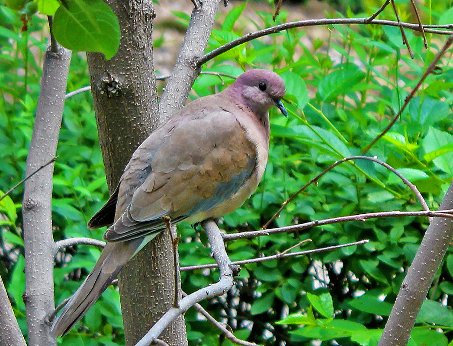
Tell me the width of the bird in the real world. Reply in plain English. 7.7 centimeters or so.
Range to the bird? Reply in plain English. The bird sits about 53.7 centimeters away.
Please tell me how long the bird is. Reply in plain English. I make the bird about 24.0 centimeters.
